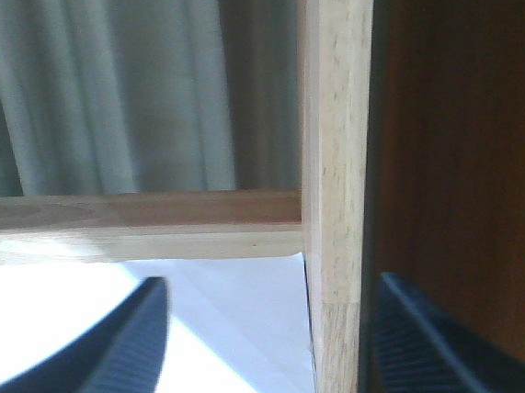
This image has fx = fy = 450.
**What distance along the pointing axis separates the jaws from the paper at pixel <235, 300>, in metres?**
Around 0.177 metres

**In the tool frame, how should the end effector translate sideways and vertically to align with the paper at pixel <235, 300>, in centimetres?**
Left 2.4 centimetres, down 11.9 centimetres

